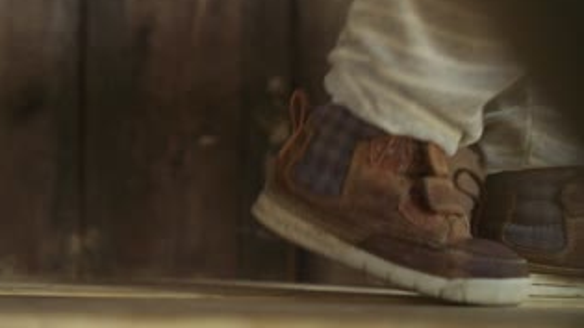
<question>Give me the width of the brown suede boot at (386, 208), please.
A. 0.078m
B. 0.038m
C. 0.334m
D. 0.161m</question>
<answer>A</answer>
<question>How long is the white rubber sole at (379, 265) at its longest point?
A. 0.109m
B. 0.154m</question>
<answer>B</answer>
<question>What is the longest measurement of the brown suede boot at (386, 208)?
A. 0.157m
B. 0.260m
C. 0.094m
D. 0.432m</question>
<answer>A</answer>
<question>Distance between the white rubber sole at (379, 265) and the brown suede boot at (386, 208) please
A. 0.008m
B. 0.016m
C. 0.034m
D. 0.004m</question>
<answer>C</answer>
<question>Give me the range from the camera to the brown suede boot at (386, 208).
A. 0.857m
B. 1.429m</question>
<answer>A</answer>
